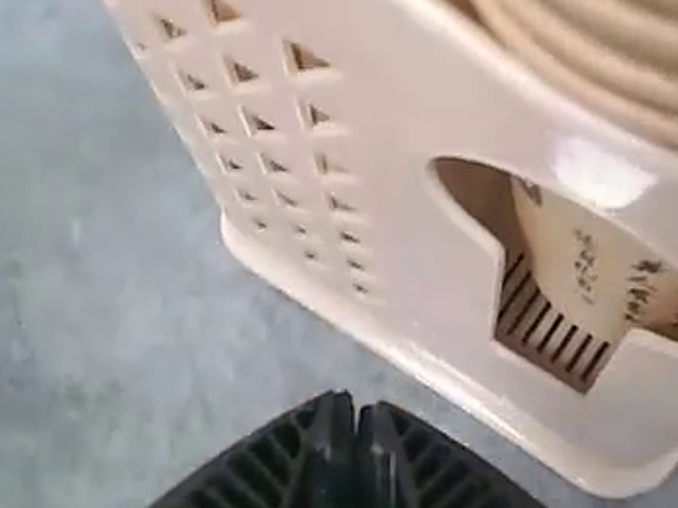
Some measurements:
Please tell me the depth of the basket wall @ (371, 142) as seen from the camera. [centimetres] Close to 13.9 cm.
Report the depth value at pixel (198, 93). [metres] Somewhere near 0.171 m.
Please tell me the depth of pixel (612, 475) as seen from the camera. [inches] 8.7 in, roughly.
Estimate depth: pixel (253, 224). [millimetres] It's roughly 233 mm from the lens.
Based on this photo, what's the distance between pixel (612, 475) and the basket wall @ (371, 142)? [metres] ~0.129 m
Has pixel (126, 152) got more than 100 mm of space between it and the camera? yes
